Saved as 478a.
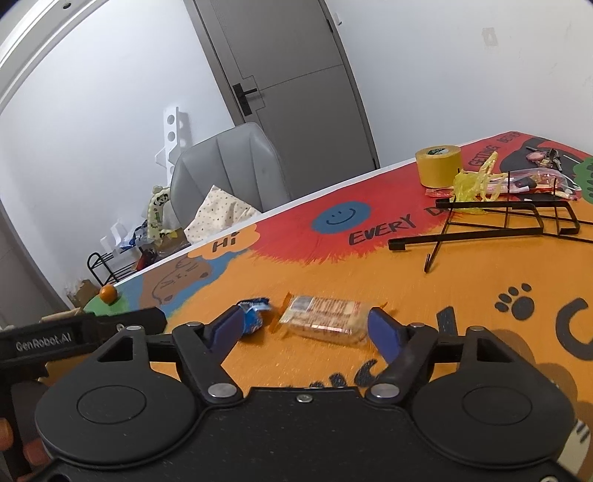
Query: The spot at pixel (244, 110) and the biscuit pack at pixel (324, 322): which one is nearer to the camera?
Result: The biscuit pack at pixel (324, 322).
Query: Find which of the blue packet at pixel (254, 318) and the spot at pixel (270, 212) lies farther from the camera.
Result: The spot at pixel (270, 212).
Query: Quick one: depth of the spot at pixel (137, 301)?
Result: About 435 millimeters.
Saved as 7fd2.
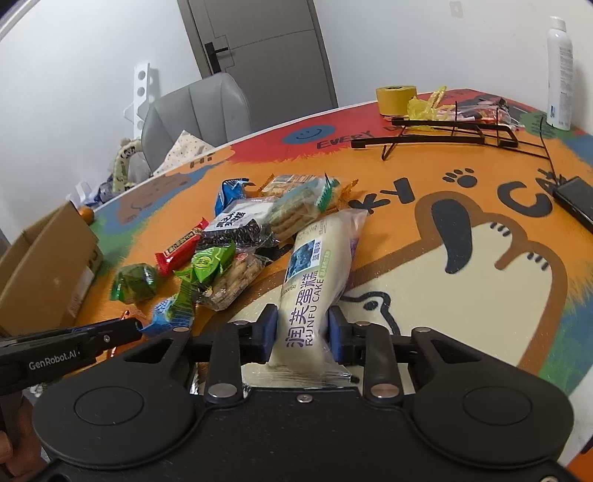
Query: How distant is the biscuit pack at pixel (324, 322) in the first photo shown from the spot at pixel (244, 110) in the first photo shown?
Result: About 1762 millimeters.
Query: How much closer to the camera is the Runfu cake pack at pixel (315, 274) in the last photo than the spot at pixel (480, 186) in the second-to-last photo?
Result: 172 millimeters.
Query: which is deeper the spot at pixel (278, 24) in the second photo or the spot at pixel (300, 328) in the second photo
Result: The spot at pixel (278, 24) in the second photo.
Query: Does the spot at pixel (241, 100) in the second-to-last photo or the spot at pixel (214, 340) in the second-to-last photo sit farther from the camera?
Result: The spot at pixel (241, 100) in the second-to-last photo.
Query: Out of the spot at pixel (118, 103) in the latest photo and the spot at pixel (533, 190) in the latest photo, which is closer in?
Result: The spot at pixel (533, 190) in the latest photo.
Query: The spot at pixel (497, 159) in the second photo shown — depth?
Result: About 279 millimeters.
